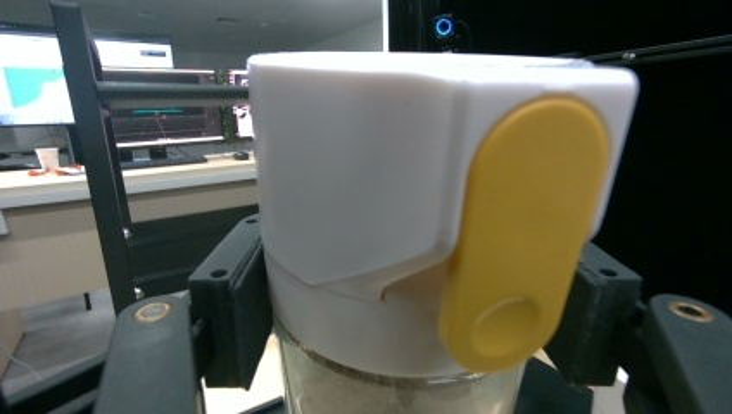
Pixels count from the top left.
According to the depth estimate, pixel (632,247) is 101.1 cm from the camera.
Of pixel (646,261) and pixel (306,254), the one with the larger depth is pixel (646,261).
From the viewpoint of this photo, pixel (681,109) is 84.8 cm away.
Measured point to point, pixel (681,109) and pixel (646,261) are 39.2 cm apart.
